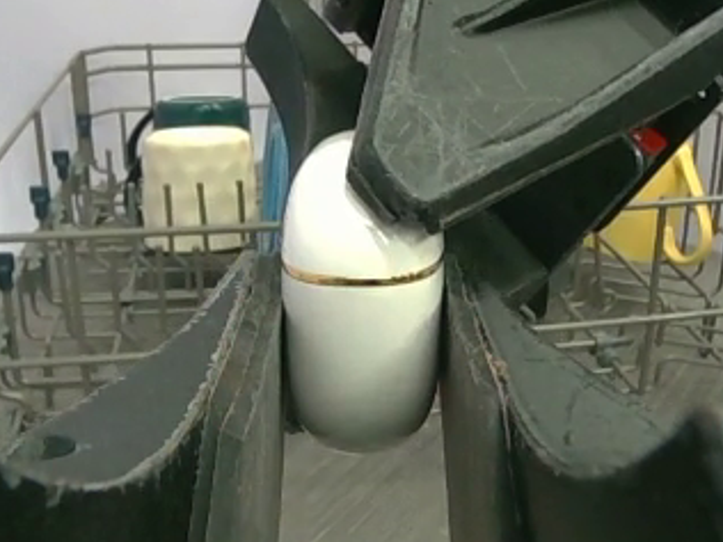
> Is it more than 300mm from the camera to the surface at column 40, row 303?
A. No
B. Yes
B.
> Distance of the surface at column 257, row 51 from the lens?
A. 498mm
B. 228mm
B.
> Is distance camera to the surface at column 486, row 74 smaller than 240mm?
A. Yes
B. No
A.
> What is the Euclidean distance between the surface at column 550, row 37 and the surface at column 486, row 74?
17mm
